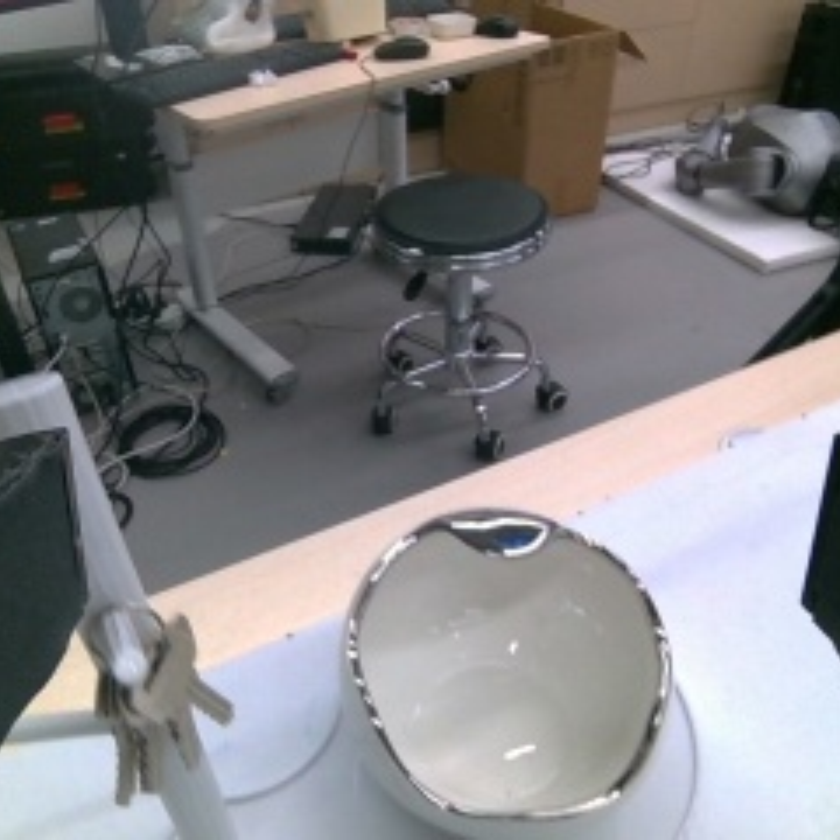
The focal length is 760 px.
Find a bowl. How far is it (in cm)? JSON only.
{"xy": [509, 691], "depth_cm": 35.6}
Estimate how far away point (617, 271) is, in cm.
217.7
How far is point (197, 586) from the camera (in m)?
0.475
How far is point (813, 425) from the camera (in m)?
0.543
